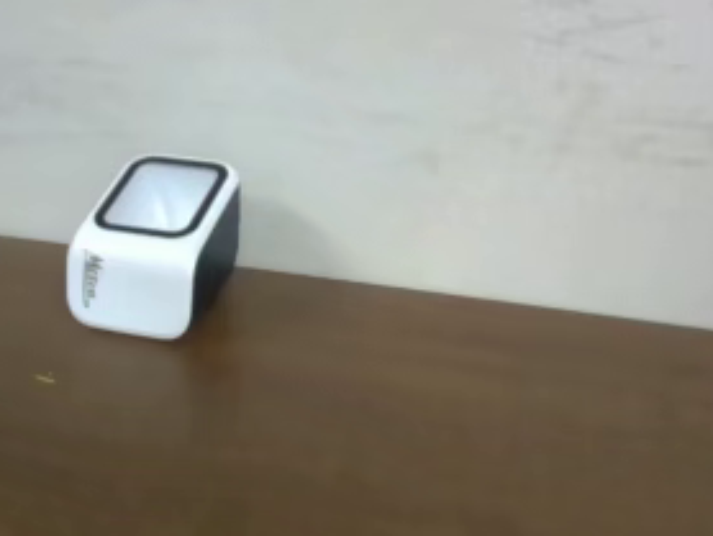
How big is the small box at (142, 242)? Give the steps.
Real size ~ 11.1 cm
Edge pixels: (77, 232), (234, 258)
Apparent size = sqrt((234 - 77)**2 + (258 - 232)**2) = 159 px
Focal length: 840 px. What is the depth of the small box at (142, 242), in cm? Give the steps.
Distance = focal length * real size / apparent size = 840 * 11.1 / 159 = 58.6 cm
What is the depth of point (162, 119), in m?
0.62
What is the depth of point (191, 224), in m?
0.55
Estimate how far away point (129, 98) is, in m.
0.63
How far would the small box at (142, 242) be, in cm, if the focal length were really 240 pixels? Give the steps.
Distance = focal length * real size / apparent size = 240 * 11.1 / 159 = 16.8 cm
